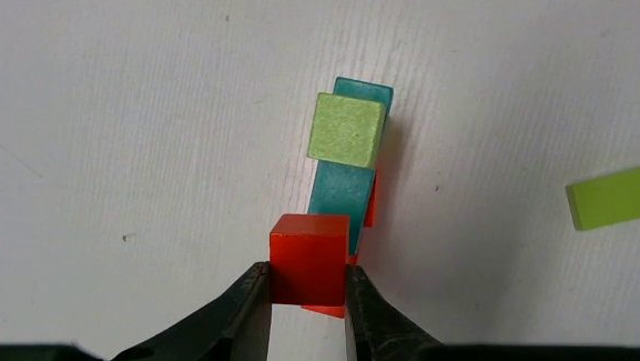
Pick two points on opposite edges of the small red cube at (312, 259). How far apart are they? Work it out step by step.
Physical span ~ 2.6 cm
Edge pixels: (270, 259), (346, 259)
Span in pixels = 346 - 270 = 76 px
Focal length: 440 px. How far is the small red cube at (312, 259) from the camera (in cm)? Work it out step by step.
Depth = focal length * physical span / span in pixels = 440 * 2.6 / 76 = 15.1 cm
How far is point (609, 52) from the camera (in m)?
0.220
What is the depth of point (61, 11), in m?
0.277
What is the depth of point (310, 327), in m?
0.267
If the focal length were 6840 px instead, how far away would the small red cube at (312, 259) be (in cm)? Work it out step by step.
Depth = focal length * physical span / span in pixels = 6840 * 2.6 / 76 = 234.0 cm
